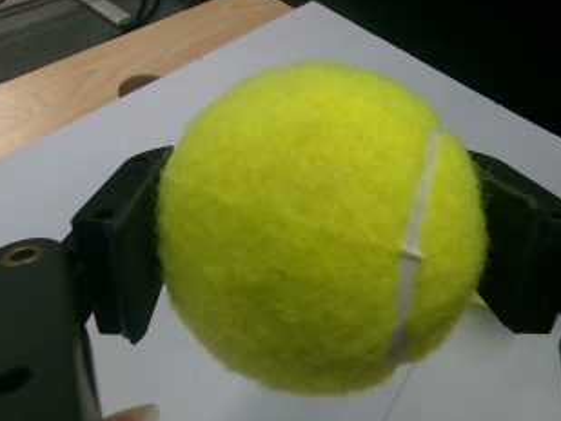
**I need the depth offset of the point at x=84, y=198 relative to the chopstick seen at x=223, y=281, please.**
Chopstick not visible.

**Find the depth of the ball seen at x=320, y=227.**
4.9 centimetres.

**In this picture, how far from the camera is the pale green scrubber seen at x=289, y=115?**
Not in this picture.

